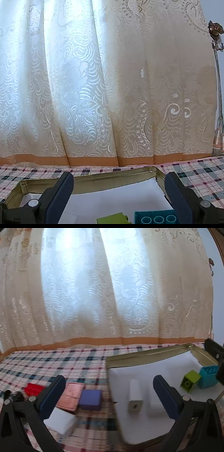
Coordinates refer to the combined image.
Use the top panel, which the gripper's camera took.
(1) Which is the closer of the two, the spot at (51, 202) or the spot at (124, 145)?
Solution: the spot at (51, 202)
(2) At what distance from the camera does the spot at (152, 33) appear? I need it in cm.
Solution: 32.8 centimeters
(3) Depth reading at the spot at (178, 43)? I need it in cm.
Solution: 32.4 centimeters
